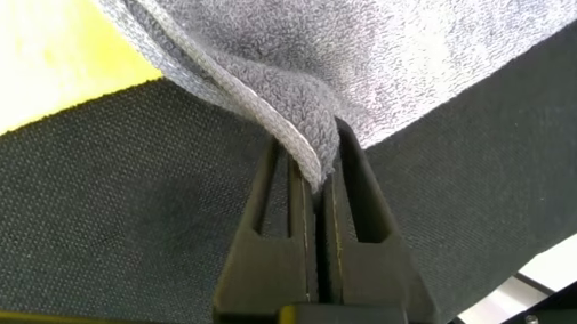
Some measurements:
For this image, is point (514,200) less than 12 centimetres away from the camera?
Answer:
no
How far away from the viewer does point (477,116) sit in cm?
Answer:
19.9 centimetres
Depth to point (490,18), please. (Unit: cm)
Answer:
17.5 centimetres
depth of point (336,262)
(Unit: cm)
Answer:
7.9 centimetres
How far away from the viewer does point (14,152) sit in cm?
Answer:
10.6 centimetres
camera to point (69,160) distance pls
(Unit: cm)
Answer:
11.3 centimetres
What's the depth of point (416,72) in this frame in cm?
Answer:
16.2 centimetres
